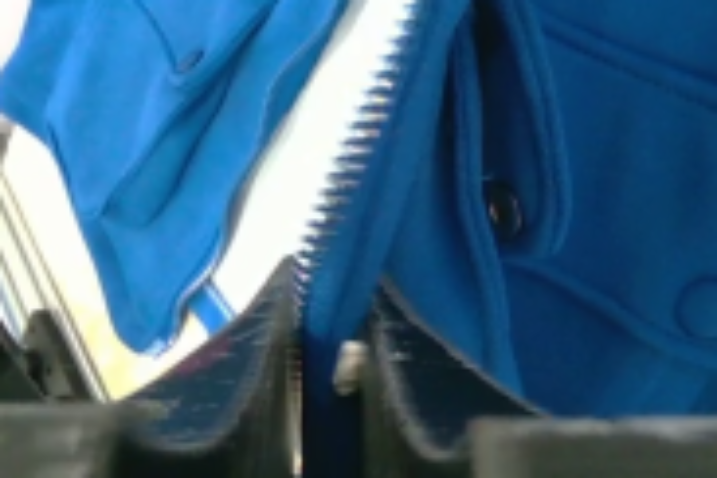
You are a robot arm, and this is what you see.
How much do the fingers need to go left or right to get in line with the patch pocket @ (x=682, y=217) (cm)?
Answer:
Right: 9.4 cm.
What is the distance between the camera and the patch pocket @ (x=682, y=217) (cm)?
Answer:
19.8 cm.
